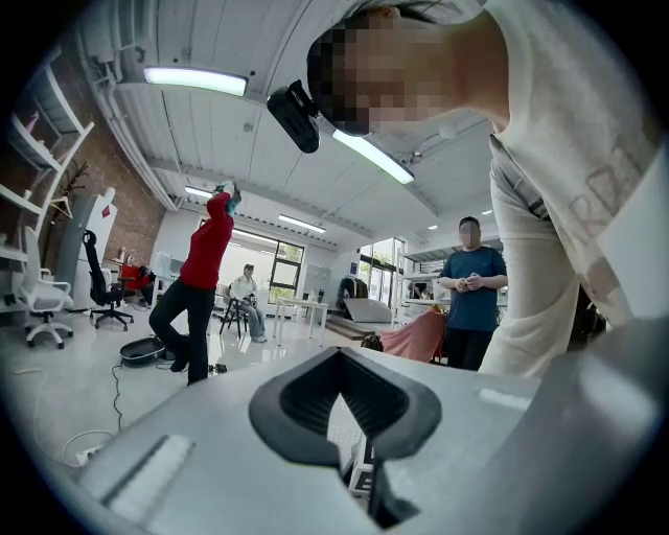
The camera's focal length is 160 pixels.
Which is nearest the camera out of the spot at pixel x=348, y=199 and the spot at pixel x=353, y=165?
spot at pixel x=353, y=165
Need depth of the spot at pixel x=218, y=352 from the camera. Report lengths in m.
1.54
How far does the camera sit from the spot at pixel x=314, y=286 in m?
5.07
